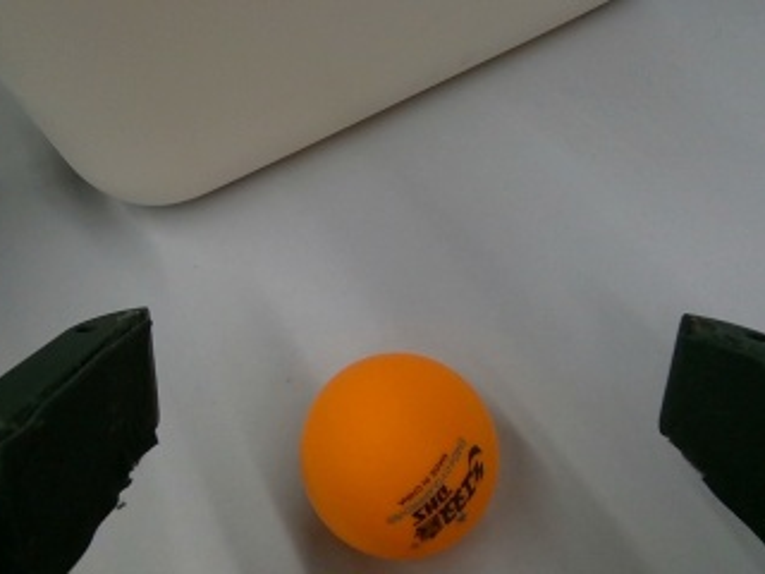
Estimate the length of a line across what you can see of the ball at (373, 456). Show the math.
Actual size ~ 3.8 cm
Endpoints: (300, 456), (498, 456)
Apparent size = 498 - 300 = 198 px
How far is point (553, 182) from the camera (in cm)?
16.9
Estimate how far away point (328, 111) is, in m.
0.170
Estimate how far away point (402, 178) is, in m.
0.177
